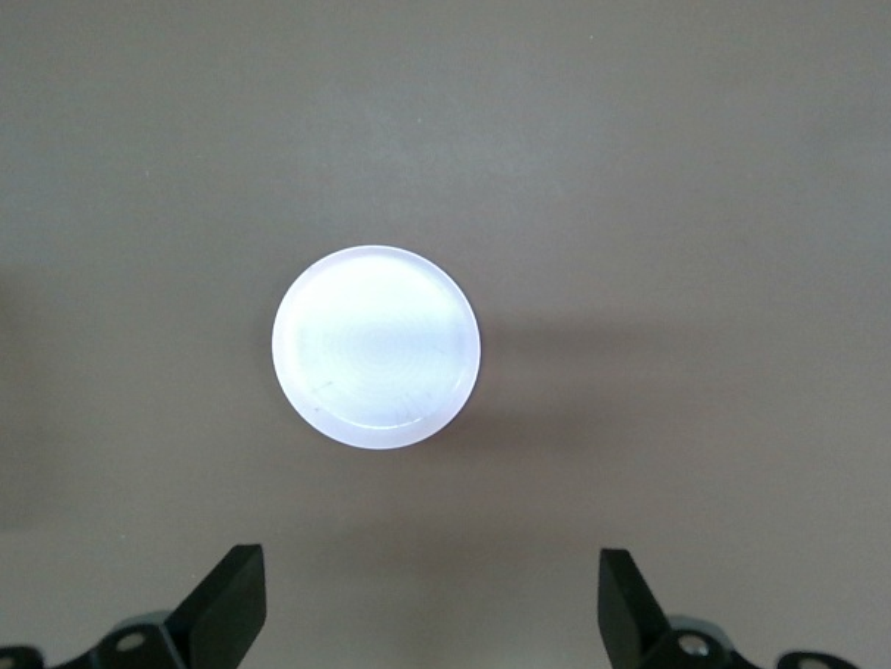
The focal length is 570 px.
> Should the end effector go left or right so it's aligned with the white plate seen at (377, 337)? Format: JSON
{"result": "left"}
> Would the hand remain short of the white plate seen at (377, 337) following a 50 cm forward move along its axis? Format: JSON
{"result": false}
